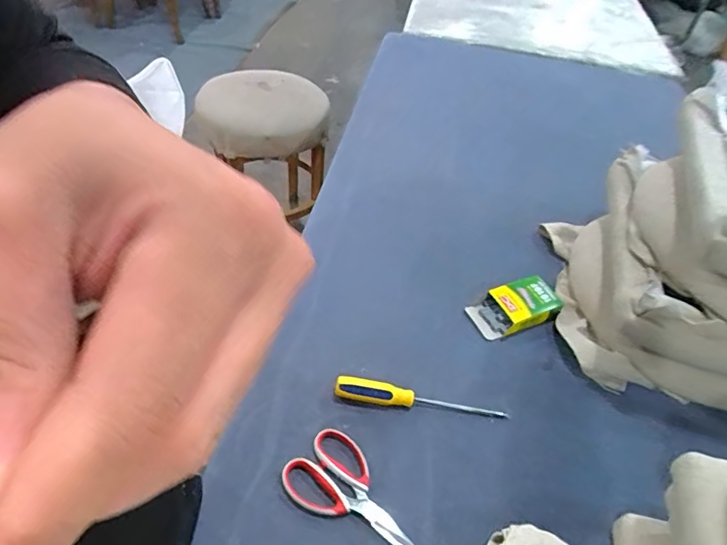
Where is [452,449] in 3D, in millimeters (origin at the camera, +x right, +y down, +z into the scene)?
(121, 242, 665)

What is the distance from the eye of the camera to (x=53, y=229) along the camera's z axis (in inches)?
4.25

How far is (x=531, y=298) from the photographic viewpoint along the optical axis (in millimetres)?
836

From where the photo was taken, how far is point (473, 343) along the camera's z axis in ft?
2.668

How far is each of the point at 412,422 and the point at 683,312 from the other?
1.272 feet

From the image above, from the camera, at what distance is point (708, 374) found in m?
0.705

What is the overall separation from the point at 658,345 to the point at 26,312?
78.1cm

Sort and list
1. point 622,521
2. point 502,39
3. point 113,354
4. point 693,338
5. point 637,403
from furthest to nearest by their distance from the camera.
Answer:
point 502,39 > point 637,403 > point 693,338 > point 622,521 > point 113,354

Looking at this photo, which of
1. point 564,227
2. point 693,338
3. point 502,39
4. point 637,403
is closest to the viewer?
point 693,338

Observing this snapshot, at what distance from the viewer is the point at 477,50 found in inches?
67.96

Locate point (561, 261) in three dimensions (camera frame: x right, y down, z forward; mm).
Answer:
(380, -21, 936)

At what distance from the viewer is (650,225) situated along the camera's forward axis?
2.474 ft

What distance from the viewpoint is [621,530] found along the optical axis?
57.9cm

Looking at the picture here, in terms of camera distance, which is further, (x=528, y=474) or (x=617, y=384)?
(x=617, y=384)

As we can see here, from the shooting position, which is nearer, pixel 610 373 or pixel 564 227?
pixel 610 373

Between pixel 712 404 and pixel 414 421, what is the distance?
1.491ft

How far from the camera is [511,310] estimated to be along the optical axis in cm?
80.8

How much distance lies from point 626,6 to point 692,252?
186.4 centimetres

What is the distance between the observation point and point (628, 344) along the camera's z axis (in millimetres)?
729

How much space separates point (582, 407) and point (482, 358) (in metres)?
0.160

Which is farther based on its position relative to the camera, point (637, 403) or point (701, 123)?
point (701, 123)

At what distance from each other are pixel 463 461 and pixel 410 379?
0.137 metres

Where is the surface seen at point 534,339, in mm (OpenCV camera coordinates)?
(284, 112, 812)
